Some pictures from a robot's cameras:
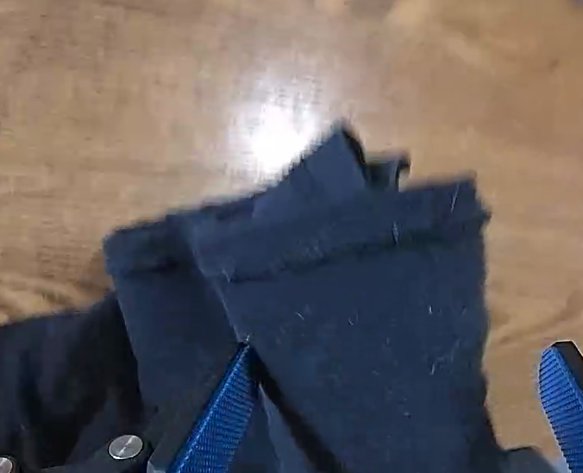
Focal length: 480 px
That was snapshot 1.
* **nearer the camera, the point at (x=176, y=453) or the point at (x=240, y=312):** point at (x=176, y=453)
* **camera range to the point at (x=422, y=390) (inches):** 4.3
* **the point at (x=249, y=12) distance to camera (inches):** 9.6
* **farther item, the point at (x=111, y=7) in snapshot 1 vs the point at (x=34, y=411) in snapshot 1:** point at (x=111, y=7) in snapshot 1
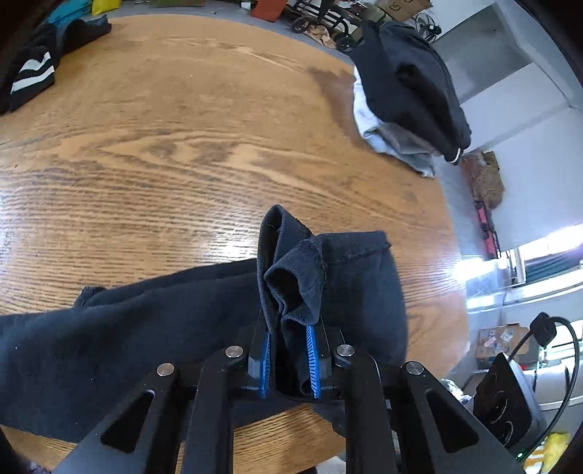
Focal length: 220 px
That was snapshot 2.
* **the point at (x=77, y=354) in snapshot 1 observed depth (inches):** 7.9
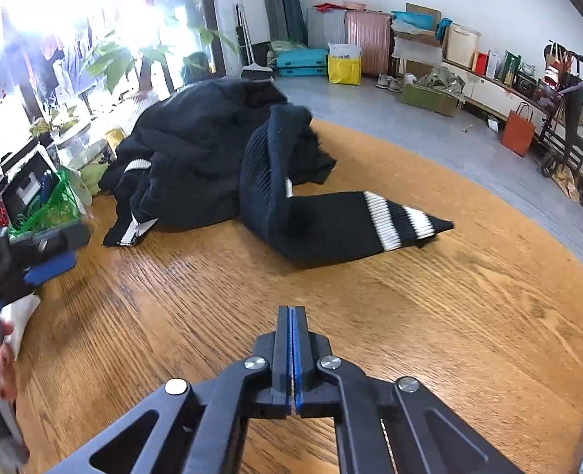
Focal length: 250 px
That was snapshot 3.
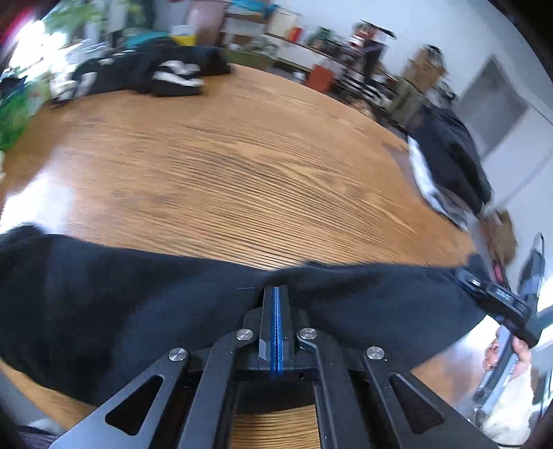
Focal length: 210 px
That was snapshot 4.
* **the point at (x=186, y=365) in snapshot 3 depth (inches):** 6.3
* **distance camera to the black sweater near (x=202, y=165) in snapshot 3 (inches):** 10.2
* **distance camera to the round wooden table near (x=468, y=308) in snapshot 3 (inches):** 7.2
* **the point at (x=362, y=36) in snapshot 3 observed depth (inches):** 61.9
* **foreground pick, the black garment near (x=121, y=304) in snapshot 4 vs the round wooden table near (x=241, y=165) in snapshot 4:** black garment
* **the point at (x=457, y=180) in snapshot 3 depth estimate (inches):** 11.7
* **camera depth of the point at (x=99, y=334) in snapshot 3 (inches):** 6.8
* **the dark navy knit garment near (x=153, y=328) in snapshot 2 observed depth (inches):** 4.9
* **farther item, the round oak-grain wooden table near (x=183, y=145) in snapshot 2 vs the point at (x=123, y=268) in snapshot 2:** round oak-grain wooden table near (x=183, y=145) in snapshot 2
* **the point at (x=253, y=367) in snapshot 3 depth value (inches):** 2.9
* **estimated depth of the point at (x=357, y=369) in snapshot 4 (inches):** 2.5
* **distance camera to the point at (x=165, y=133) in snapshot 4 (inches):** 7.9
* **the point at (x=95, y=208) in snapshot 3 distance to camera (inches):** 11.5
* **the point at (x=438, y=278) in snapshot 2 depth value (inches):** 12.3
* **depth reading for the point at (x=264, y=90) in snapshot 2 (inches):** 9.3
